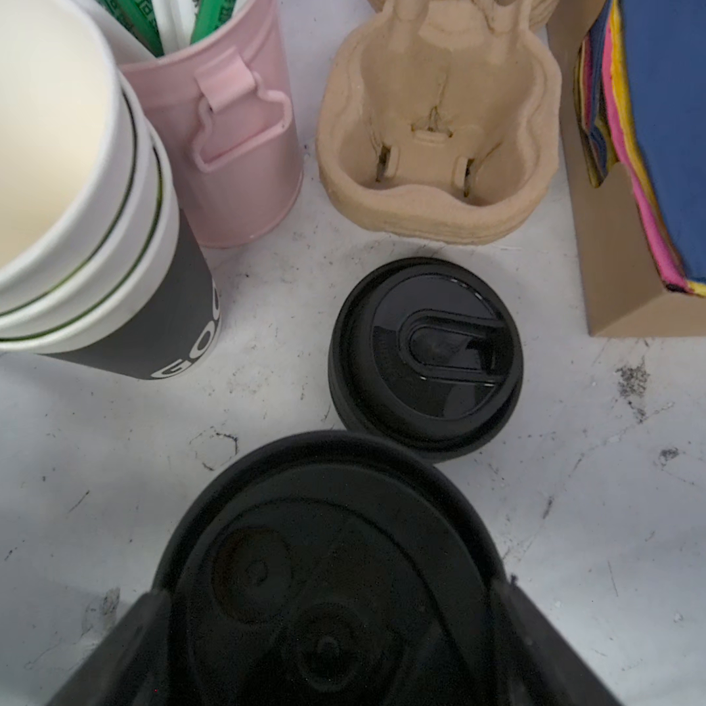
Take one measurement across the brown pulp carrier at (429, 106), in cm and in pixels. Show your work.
True size ~ 10.3 cm
Opposite edges: (322, 101), (558, 113)
Size in the image = sqrt((558 - 322)**2 + (113 - 101)**2) = 236 px
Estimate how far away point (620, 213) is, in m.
0.20
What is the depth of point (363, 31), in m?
0.21
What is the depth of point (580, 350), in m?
0.23
